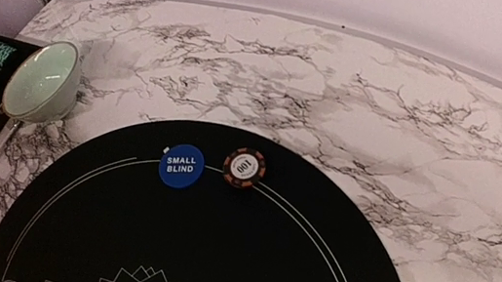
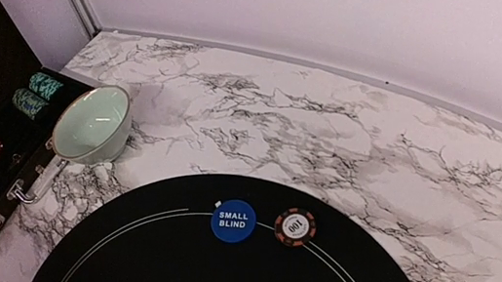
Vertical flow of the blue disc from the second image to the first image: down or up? Up.
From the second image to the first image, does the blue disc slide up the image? Yes.
